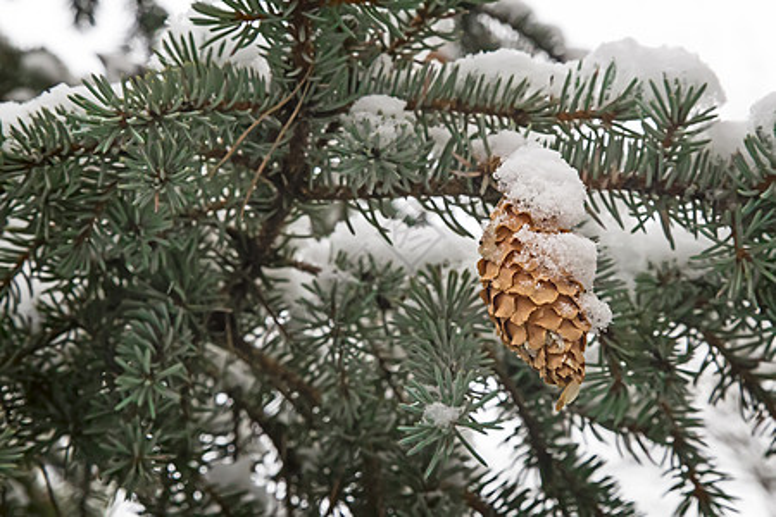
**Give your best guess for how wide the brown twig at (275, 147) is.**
2 millimeters

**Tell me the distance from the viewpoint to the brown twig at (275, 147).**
450 millimeters

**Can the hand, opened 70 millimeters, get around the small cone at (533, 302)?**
Yes

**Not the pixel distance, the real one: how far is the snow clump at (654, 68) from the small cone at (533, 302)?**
148 millimeters

